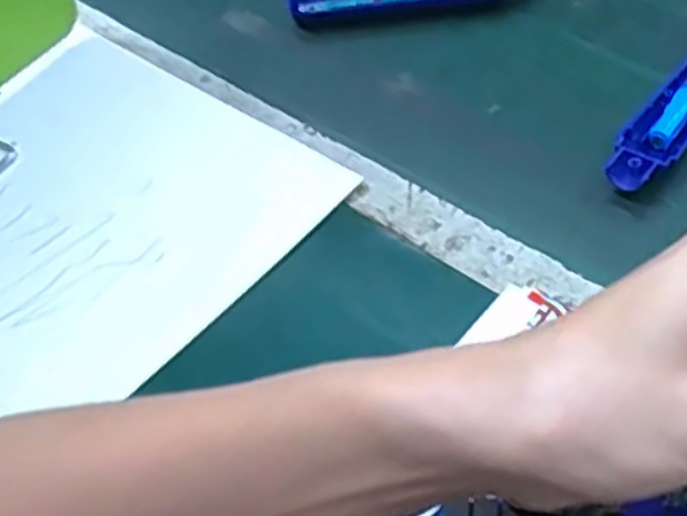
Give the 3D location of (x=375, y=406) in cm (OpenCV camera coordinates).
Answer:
(1.0, 4.0, 23.4)

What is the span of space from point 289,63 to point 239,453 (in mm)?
428

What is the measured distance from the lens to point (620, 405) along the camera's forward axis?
0.20 metres

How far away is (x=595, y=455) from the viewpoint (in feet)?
0.67

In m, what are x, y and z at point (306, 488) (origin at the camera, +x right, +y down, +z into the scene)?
(-0.009, 0.066, 0.252)

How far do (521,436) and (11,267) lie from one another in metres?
0.37

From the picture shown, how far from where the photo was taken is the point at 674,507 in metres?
0.26

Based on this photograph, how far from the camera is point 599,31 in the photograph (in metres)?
0.58

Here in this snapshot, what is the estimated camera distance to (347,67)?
621 millimetres

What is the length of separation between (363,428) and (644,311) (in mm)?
83

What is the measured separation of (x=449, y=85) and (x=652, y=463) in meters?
0.41

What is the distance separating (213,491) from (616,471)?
115mm

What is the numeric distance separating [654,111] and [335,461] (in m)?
0.37

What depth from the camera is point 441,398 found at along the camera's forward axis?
225 millimetres

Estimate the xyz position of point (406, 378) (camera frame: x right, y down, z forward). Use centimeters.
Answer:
(1.8, 3.3, 23.3)

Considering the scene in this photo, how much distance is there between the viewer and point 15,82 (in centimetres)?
60.8

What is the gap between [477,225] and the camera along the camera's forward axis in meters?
0.49

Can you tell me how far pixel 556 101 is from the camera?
1.810ft
